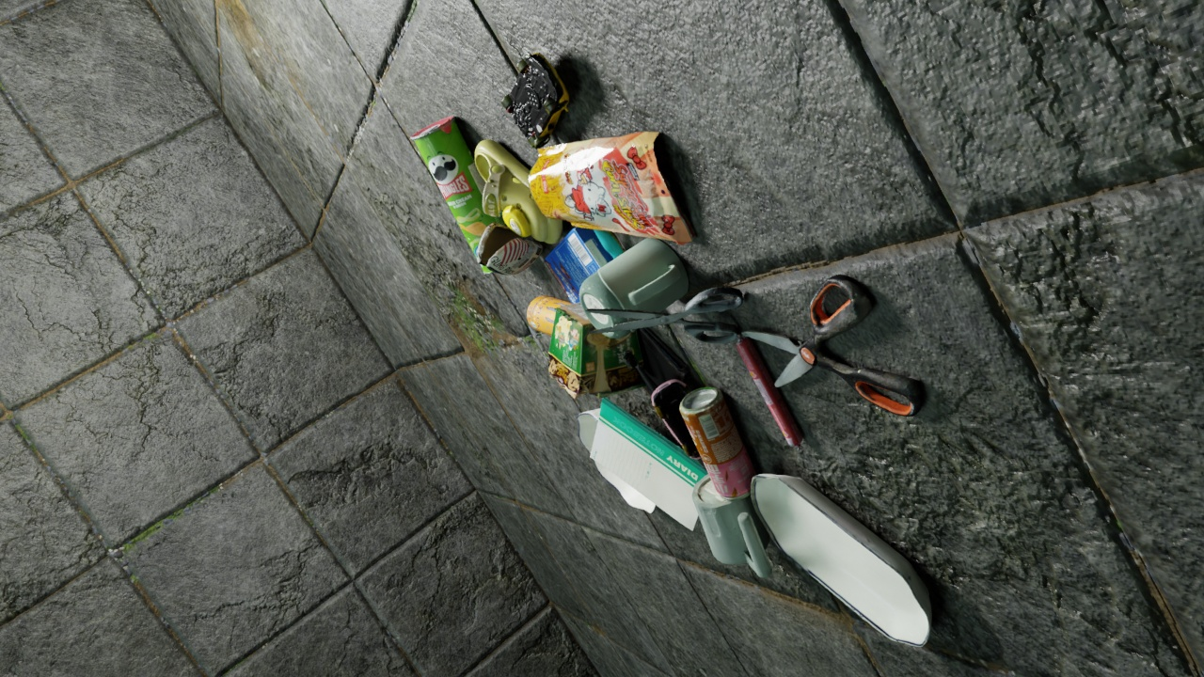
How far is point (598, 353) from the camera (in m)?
1.126
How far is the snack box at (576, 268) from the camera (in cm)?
117.9
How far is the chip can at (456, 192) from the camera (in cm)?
130.9
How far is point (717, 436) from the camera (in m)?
1.079
